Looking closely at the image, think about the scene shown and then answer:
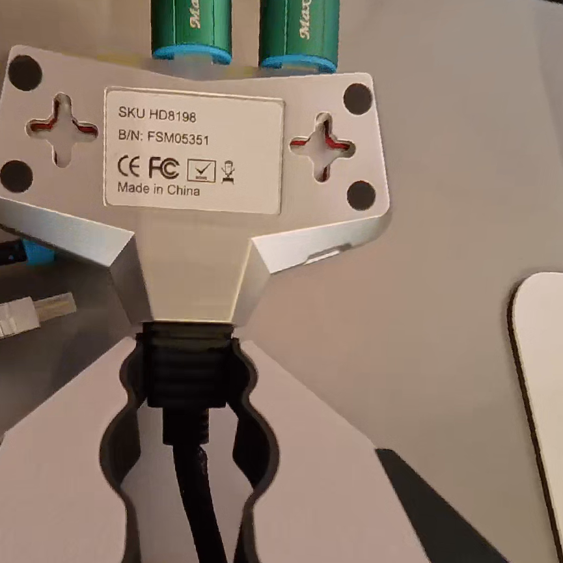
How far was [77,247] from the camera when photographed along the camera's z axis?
12.6 centimetres

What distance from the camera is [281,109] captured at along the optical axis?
0.140 metres

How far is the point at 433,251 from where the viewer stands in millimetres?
260

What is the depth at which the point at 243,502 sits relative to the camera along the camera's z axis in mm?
168

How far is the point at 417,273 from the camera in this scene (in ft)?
0.821

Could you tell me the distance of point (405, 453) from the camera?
0.691ft

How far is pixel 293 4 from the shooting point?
14.6 cm

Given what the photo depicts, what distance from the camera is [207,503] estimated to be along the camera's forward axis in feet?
0.404
